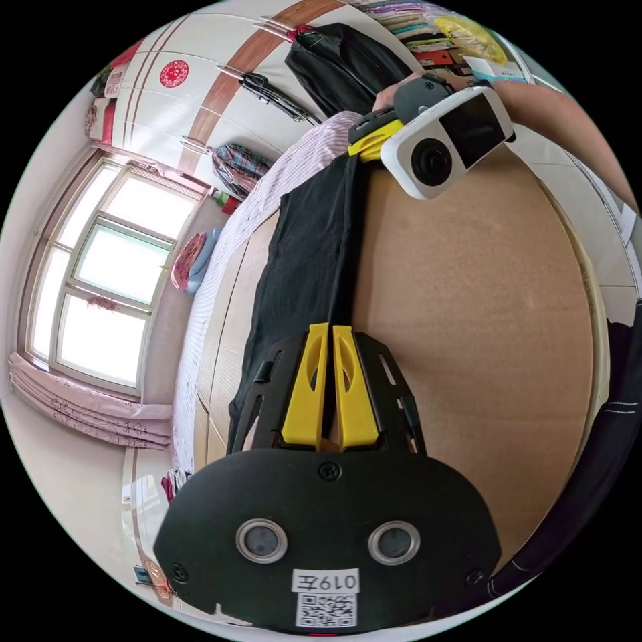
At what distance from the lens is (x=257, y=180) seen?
5.504 ft

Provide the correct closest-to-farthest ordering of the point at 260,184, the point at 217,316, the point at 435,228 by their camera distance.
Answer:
the point at 435,228 → the point at 217,316 → the point at 260,184

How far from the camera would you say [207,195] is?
7.220 ft

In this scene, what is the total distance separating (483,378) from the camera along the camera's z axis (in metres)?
0.101

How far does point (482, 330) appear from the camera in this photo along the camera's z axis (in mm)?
109

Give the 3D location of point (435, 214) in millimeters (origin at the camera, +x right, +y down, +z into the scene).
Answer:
(115, -116, 156)

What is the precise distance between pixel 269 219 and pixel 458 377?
0.686 metres

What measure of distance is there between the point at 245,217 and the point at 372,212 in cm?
114.9

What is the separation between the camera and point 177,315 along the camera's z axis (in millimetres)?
1959

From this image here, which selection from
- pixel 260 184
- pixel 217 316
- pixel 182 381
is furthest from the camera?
pixel 182 381

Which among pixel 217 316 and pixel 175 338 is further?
pixel 175 338

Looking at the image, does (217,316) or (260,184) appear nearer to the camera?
(217,316)

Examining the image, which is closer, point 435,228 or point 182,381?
point 435,228

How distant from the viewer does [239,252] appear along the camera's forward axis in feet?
2.522

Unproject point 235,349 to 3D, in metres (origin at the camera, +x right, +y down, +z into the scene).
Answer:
(-0.243, 0.062, 0.483)

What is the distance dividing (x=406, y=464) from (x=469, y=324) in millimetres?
119

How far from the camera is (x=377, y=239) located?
0.679 feet

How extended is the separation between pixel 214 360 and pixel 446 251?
74.3 centimetres

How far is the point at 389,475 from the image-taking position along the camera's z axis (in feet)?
0.145

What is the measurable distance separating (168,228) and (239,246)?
8.492 feet

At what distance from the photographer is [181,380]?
1.483m

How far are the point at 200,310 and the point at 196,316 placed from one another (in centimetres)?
16.7

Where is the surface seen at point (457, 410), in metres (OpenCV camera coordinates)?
(0.097, 0.061, 0.110)
